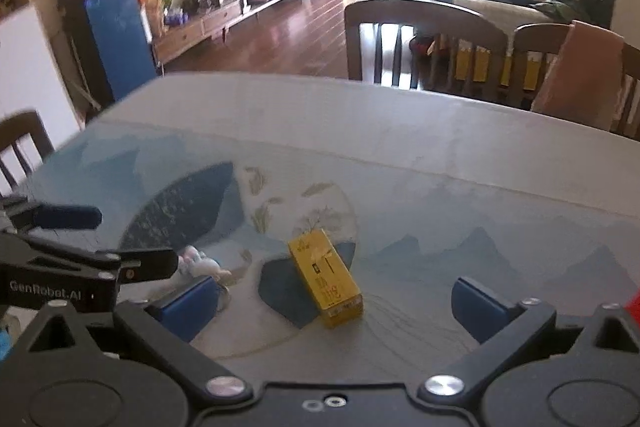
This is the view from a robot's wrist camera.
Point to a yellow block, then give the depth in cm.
327,284, 25.2 cm

